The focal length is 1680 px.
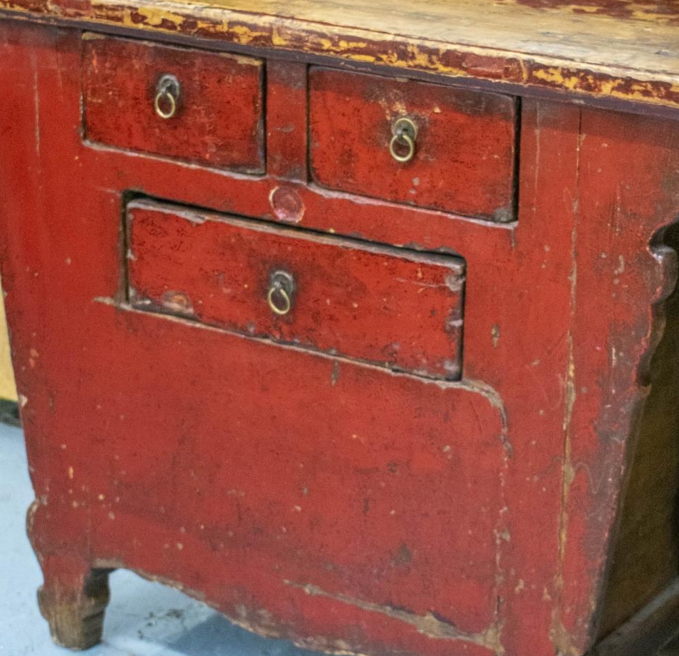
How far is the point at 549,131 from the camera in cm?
202

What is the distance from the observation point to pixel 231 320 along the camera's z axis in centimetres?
236

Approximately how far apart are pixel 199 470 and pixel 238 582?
182 millimetres

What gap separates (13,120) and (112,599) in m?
0.92

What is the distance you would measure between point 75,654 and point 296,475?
2.04ft

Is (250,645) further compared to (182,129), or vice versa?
(250,645)

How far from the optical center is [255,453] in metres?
2.43

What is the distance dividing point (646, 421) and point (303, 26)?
75 centimetres

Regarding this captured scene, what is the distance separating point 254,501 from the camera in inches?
96.8

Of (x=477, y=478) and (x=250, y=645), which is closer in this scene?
(x=477, y=478)

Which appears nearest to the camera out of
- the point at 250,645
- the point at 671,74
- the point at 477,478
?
the point at 671,74

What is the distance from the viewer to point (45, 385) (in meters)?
2.62

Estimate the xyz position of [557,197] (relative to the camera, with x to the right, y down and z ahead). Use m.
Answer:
(0.27, -0.16, 2.05)

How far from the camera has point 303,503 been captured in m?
2.41

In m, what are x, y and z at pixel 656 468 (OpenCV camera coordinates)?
(0.46, 0.21, 2.45)

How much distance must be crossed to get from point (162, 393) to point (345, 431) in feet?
1.06

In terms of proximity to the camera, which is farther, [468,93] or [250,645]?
[250,645]

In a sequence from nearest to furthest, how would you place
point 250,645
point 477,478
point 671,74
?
point 671,74 → point 477,478 → point 250,645

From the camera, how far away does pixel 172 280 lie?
240 cm

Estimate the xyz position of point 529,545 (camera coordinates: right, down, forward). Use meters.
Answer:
(0.25, 0.29, 2.25)

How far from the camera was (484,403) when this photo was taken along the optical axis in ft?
7.21

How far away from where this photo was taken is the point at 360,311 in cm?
223

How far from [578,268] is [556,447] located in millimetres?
251
